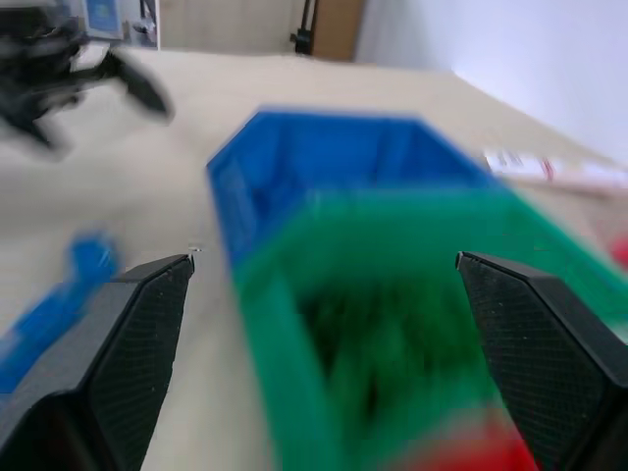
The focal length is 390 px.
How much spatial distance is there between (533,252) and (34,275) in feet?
0.95

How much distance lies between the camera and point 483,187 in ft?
0.80

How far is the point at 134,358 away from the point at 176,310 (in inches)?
0.88

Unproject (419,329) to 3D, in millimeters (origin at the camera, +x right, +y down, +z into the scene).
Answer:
(58, 50, 204)

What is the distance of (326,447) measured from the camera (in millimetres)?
133

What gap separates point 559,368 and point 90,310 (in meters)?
0.08

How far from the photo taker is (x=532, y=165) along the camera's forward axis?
1.477 feet

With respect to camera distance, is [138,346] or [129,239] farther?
[129,239]

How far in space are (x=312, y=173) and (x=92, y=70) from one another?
0.18 meters

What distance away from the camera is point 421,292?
23.2 cm

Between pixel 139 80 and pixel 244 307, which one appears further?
pixel 139 80

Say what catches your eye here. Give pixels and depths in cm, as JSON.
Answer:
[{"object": "blue block", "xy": [59, 294], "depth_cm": 19.8}]

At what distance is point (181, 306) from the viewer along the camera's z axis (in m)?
0.09

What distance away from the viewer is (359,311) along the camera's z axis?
21.4cm

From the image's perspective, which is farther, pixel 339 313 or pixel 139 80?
pixel 139 80

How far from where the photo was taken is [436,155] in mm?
297

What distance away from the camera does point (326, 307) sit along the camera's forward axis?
0.21 meters

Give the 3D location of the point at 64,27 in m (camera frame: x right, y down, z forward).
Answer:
(-0.159, -0.134, 0.249)
